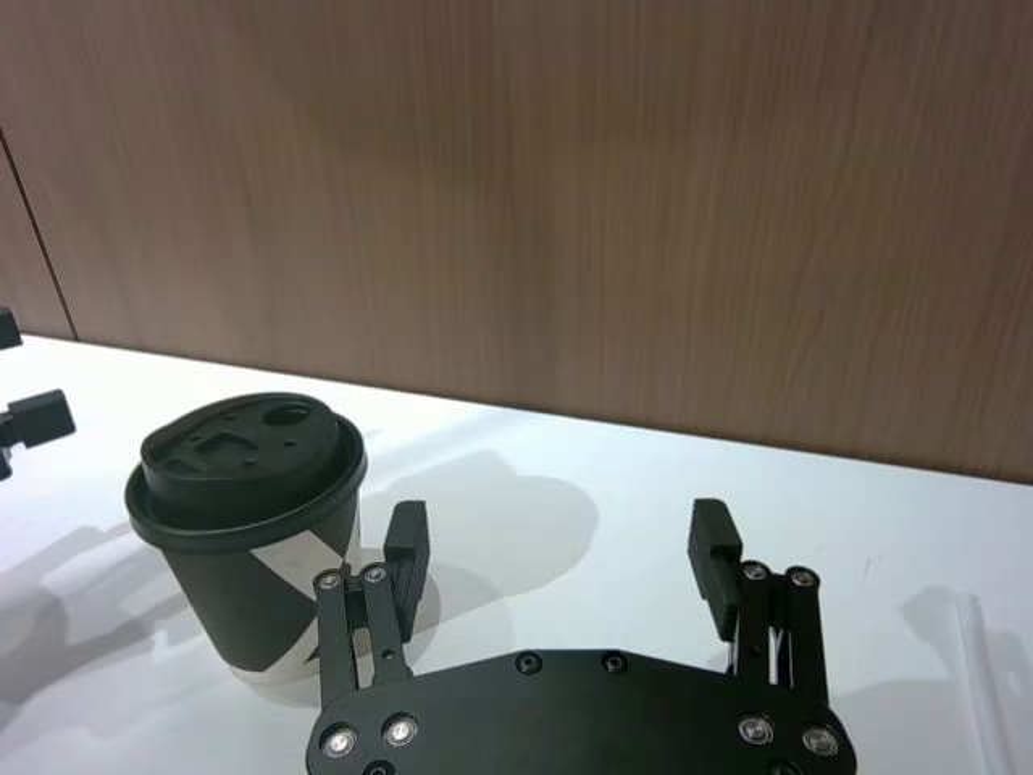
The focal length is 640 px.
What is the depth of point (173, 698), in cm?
26.9
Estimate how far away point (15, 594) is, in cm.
32.4
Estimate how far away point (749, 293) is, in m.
0.388
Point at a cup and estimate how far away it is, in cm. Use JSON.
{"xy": [242, 488], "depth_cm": 22.3}
